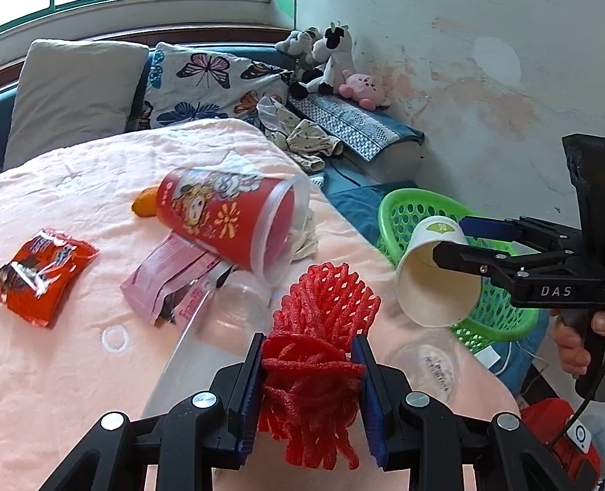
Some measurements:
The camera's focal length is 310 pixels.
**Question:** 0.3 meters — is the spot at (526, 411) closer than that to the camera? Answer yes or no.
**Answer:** no

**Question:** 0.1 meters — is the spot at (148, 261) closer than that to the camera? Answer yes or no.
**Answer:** no

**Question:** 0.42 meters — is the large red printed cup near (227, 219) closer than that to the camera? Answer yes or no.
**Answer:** yes

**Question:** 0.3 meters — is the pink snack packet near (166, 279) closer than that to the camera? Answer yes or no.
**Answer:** yes

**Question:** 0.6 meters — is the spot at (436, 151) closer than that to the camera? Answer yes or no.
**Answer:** no

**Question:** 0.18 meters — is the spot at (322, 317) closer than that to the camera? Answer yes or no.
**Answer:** yes

